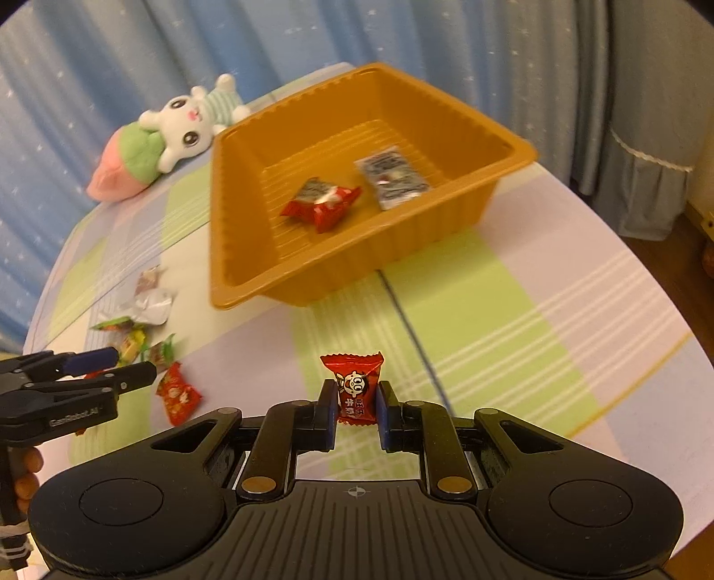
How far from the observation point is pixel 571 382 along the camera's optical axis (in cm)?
15.3

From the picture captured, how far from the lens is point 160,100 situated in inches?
20.64

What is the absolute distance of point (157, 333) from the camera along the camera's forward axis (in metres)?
0.28

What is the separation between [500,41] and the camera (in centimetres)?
70.0

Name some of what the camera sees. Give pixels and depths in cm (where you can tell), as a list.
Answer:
- grey-white packet (393, 178): 25.1 cm
- red candy (352, 383): 13.9 cm
- pink carrot (156, 142): 44.9 cm
- orange plastic tray (241, 285)
- checked tablecloth (512, 321): 18.4 cm
- red snack (323, 205): 25.1 cm

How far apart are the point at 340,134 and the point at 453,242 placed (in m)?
0.22

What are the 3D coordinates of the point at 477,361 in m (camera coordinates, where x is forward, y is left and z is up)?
(0.179, -0.069, -0.030)

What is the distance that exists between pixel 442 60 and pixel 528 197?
0.72 meters

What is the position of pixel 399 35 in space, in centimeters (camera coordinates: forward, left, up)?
(64.2, -11.2, 70.0)

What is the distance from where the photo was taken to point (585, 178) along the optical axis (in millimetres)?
1034

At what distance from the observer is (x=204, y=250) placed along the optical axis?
0.33 metres

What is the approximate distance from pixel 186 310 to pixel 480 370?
0.25 m

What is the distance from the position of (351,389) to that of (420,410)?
0.160 feet

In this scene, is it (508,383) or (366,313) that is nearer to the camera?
(508,383)

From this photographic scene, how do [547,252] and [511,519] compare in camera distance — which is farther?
[547,252]

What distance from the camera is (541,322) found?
6.99 inches

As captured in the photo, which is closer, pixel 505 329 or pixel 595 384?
pixel 595 384

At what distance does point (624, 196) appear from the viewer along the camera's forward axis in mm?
855
